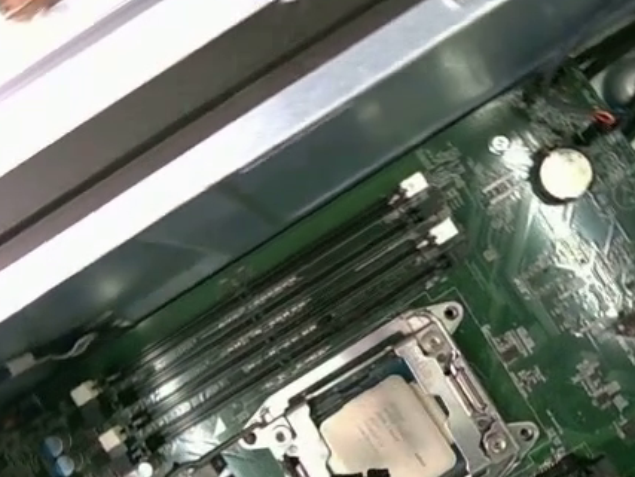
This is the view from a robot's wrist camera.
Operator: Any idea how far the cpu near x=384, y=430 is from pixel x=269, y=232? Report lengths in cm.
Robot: around 8.7 centimeters
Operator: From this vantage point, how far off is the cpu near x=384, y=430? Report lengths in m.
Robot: around 0.221 meters
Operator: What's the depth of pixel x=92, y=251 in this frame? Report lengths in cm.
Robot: around 8.8 centimeters
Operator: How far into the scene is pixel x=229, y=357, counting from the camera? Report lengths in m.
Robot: around 0.234 meters
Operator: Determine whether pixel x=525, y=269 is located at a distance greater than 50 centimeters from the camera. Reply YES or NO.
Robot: NO
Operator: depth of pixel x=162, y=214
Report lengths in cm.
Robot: around 8.9 centimeters
